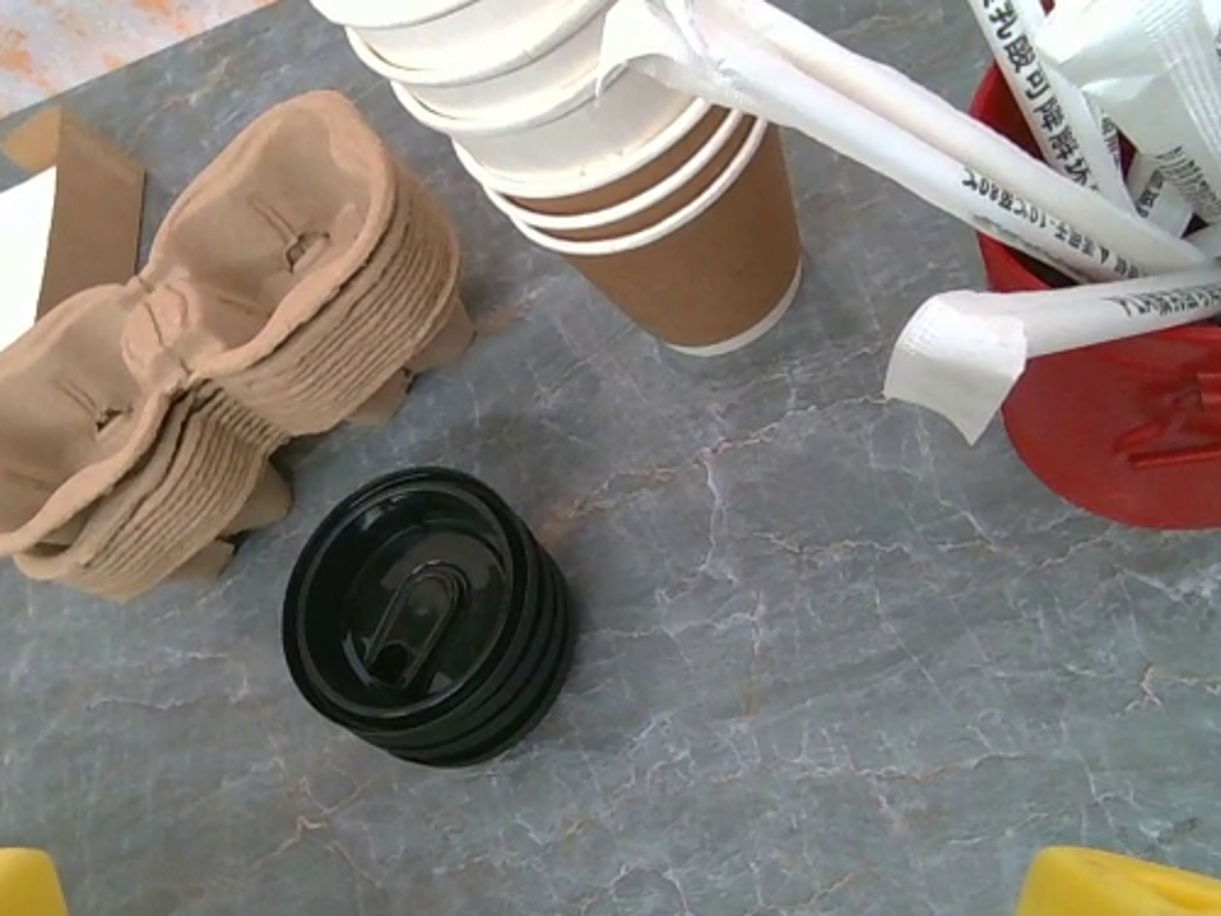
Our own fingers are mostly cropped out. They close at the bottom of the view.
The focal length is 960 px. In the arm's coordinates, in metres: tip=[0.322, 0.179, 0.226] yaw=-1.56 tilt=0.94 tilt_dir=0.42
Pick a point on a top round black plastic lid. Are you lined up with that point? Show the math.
Top round black plastic lid: at (409, 602)
Going straight down, the gripper lands at: (904, 905)
Offset right in the picture ≈ -0.139 m
Offset up in the picture ≈ 0.097 m
Picture right, in the arm's axes = (cos(yaw), sin(yaw)) = (cos(-1.56), sin(-1.56)) = (0.011, -1.000)
Picture up, in the arm's axes = (-sin(yaw), cos(yaw)) = (1.000, 0.011)
Move = offset right × picture right + offset up × picture up = -0.139 × (0.011, -1.000) + 0.097 × (1.000, 0.011) = (0.095, 0.140) m
New position = tip + move = (0.322, 0.179) + (0.095, 0.140) = (0.417, 0.319) m
Length of the move = √(0.095² + 0.140²) = 0.169 m
Lined up (within 0.02 m)? 0.169 ≥ 0.02, so no
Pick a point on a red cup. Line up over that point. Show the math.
Red cup: at (1173, 428)
Going straight down, the gripper lands at: (904, 905)
Offset right in the picture ≈ 0.079 m
Offset up in the picture ≈ 0.089 m
Picture right, in the arm's axes = (cos(yaw), sin(yaw)) = (cos(-1.56), sin(-1.56)) = (0.011, -1.000)
Picture up, in the arm's axes = (-sin(yaw), cos(yaw)) = (1.000, 0.011)
Move = offset right × picture right + offset up × picture up = 0.079 × (0.011, -1.000) + 0.089 × (1.000, 0.011) = (0.090, -0.078) m
New position = tip + move = (0.322, 0.179) + (0.090, -0.078) = (0.412, 0.101) m
Length of the move = √(0.090² + (-0.078)²) = 0.119 m
Lined up before the move (within 0.02 m)? 0.119 ≥ 0.02, so no
